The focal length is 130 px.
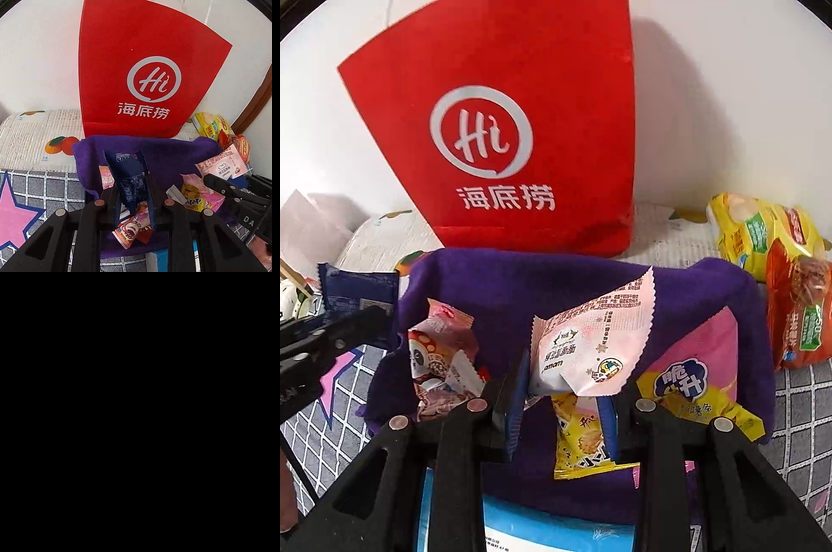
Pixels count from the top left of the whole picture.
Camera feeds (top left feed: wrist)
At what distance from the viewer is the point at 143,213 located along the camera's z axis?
155mm

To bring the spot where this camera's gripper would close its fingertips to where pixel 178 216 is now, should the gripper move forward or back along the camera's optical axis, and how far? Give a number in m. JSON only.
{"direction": "back", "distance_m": 0.069}

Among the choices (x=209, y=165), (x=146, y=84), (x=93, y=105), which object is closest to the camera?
(x=209, y=165)

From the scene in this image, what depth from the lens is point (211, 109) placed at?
434mm

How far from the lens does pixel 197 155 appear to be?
0.30 metres

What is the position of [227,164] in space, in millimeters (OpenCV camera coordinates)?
(129, 37, 143)

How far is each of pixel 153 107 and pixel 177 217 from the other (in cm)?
19.5

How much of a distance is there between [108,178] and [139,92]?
0.15 metres

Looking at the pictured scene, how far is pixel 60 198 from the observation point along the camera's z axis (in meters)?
0.17

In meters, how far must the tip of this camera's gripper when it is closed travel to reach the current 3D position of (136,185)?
0.02

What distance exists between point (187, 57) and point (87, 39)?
0.14 metres

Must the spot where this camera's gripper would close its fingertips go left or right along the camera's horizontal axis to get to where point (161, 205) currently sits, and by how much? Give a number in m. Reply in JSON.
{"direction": "right", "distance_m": 0.019}

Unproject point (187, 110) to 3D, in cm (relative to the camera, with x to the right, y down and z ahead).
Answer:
(10.5, -5.3, 24.4)

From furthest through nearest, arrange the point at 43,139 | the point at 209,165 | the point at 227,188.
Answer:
the point at 43,139 → the point at 209,165 → the point at 227,188

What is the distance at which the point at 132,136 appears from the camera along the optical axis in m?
0.28

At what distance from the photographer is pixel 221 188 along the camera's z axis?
12.1 centimetres

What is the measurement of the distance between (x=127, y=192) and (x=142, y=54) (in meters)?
0.16

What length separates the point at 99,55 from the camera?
0.454ft

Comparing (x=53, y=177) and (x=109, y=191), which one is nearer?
(x=109, y=191)

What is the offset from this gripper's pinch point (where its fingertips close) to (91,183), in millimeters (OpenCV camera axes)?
(-66, 28, 52)

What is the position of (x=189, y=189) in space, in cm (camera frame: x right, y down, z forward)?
(9.8, 9.5, 20.7)

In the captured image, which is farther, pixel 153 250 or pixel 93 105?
pixel 93 105

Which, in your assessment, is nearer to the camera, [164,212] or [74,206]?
[164,212]

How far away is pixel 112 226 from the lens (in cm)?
5.9

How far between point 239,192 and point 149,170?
179 mm

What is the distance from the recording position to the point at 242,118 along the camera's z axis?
48.7 cm

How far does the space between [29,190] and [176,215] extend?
249 mm
